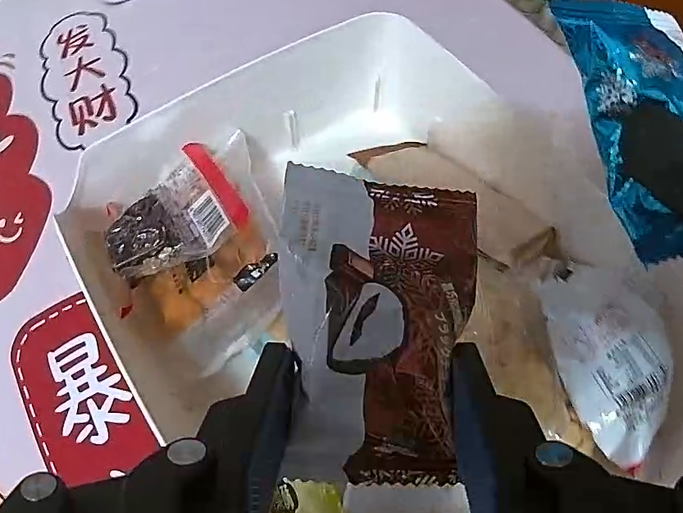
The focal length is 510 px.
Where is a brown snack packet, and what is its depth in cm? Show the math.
Position in the image: (376, 265)
Edge pixels: (287, 322), (462, 328)
Apparent span = √((462 - 287)² + (328 - 322)²) = 175 px
Physical span ≈ 4.0 cm
Distance from the camera = focal length × physical span / apparent span = 510 × 4.0 / 175 = 11.7 cm
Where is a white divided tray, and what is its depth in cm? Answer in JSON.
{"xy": [372, 80], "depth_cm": 34.7}
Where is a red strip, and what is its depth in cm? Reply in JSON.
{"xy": [194, 151], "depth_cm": 28.3}
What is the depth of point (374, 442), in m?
0.102
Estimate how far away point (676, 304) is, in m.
0.227
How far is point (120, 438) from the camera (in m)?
0.249
